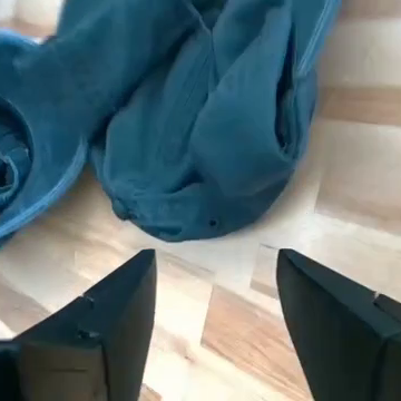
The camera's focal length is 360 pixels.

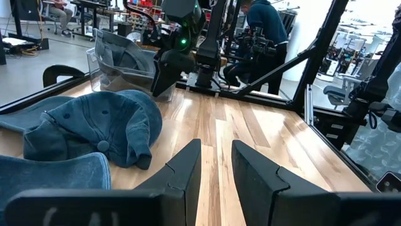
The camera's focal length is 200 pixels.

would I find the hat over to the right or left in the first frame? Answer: left
